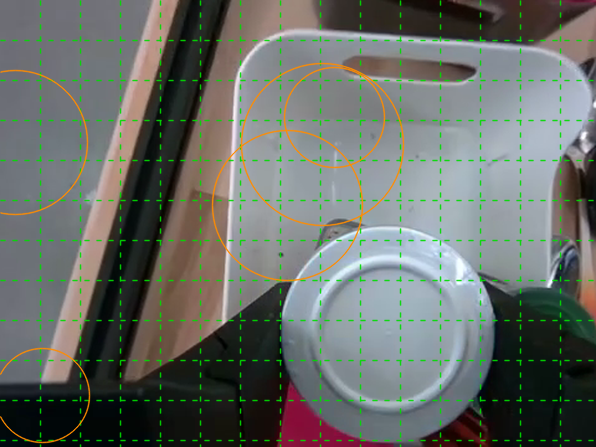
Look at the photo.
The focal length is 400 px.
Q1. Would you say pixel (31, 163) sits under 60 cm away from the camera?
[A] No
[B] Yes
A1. A

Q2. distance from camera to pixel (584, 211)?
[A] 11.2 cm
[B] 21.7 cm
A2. B

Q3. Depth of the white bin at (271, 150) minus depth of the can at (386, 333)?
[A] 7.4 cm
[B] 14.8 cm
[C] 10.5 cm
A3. B

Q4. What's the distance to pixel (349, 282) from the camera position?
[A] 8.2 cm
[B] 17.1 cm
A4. A

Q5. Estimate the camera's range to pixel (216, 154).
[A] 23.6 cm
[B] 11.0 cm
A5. A

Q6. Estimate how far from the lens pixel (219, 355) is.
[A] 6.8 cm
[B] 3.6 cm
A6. A

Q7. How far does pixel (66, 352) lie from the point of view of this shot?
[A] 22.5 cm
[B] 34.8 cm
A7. A

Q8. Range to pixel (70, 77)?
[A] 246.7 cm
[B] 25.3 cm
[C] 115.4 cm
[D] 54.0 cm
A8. C

